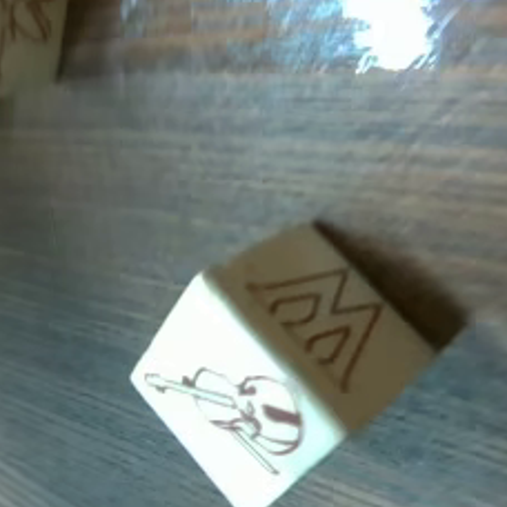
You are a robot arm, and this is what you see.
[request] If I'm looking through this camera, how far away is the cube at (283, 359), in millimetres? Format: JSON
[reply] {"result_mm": 99}
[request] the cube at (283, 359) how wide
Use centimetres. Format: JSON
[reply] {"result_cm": 3.8}
